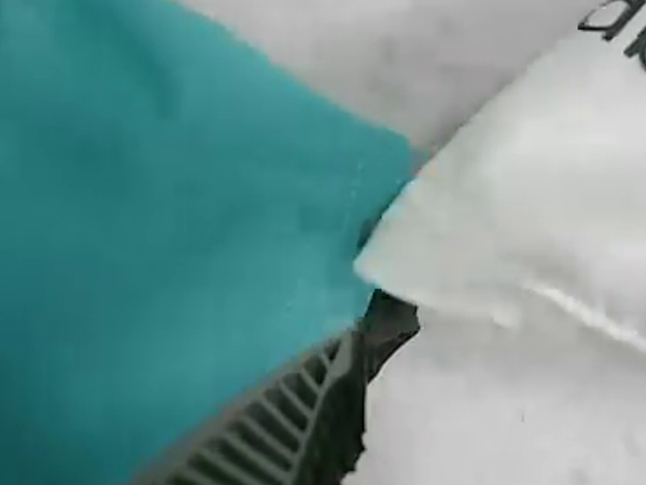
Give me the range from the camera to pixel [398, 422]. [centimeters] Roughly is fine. roughly 24 cm
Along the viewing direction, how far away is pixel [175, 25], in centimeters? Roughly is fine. roughly 16 cm
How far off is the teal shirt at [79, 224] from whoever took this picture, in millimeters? roughly 163 mm
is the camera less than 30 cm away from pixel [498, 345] yes
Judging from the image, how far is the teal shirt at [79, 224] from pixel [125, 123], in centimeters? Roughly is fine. roughly 2 cm
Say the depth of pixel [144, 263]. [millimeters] roughly 162 mm
